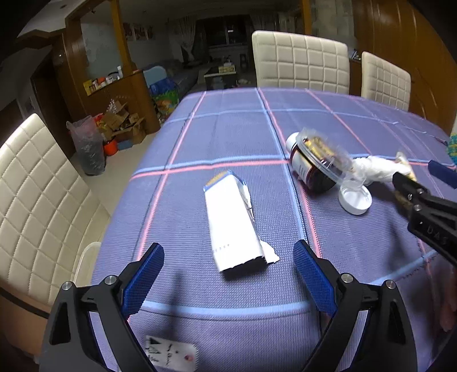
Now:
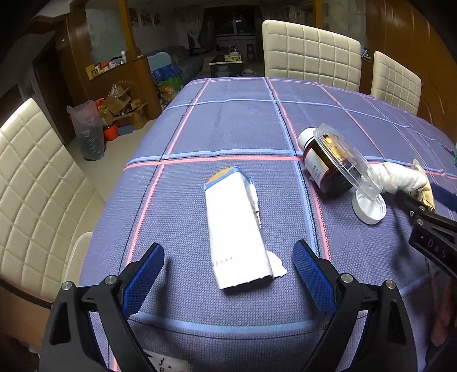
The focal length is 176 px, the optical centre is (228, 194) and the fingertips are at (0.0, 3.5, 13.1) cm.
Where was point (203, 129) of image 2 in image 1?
[201, 140]
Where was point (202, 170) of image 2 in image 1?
[202, 177]
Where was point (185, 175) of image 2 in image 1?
[187, 181]
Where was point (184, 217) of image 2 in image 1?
[188, 218]
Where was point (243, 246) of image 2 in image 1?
[237, 234]
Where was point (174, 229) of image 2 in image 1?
[179, 227]
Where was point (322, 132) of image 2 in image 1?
[303, 136]
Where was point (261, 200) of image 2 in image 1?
[254, 199]
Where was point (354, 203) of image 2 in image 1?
[340, 197]
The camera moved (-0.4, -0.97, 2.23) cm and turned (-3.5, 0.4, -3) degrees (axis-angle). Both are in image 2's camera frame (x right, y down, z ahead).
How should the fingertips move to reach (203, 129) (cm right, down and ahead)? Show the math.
In image 1: (201, 140)
Lens distortion: small
Corrected for the turn = (201, 140) rotated by (3.5, -0.4, 3) degrees = (202, 127)
Disparity in y = 127 - 129 = -2 px, too small to triangulate
Depth by eye ≈ 23.5 cm
Right of the camera ≈ -3.5 cm
Down from the camera ≈ -9.2 cm
From the fingertips = (right, down, depth) - fingertips = (-3.5, -9.2, 23.5) - (0.0, 3.5, 13.1) = (-3.5, -12.7, 10.4) cm
Between the fingers? no
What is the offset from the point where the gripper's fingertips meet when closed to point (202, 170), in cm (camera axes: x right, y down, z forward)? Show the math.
In image 1: (202, 177)
Lens distortion: small
Corrected for the turn = (202, 177) rotated by (3.5, -0.4, 3) degrees = (202, 165)
Disparity in y = 165 - 170 = -5 px, too small to triangulate
Depth by eye ≈ 18.1 cm
Right of the camera = (x - centre x) * depth / focal length = (202 - 228) * 18.1 / 176 = -2.7 cm
Down from the camera = (y - centre y) * depth / focal length = (170 - 194) * 18.1 / 176 = -2.5 cm
From the fingertips = (right, down, depth) - fingertips = (-2.7, -2.5, 18.1) - (0.0, 3.5, 13.1) = (-2.7, -6.0, 5.0) cm
Between the fingers? no
